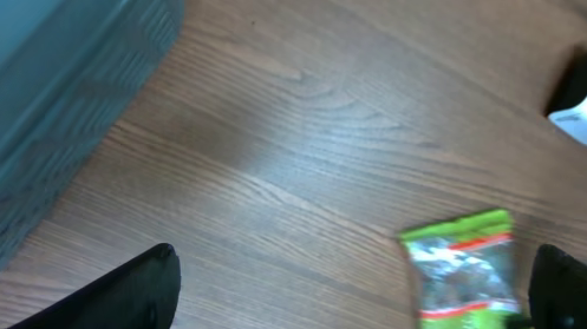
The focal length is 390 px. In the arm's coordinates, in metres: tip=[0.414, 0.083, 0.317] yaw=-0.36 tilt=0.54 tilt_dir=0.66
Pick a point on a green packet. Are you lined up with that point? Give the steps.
Green packet: pixel (458, 248)
Where the gripper would land: (255, 160)
Gap right in the image ≈ 0.244 m
Gap up in the image ≈ -0.112 m
Image right, in the arm's axes = (cos(yaw), sin(yaw)) = (cos(-0.36), sin(-0.36)) = (0.936, -0.352)
Image up, in the arm's axes = (-sin(yaw), cos(yaw)) = (0.352, 0.936)
Move = gap right × image right + gap up × image up = 0.244 × (0.936, -0.352) + (-0.112) × (0.352, 0.936) = (0.189, -0.191) m
New position = tip + move = (0.414, 0.083) + (0.189, -0.191) = (0.603, -0.108) m
Distance to move = √(0.189² + (-0.191)²) = 0.269 m
Lined up (within 0.02 m)? 0.269 ≥ 0.02, so no
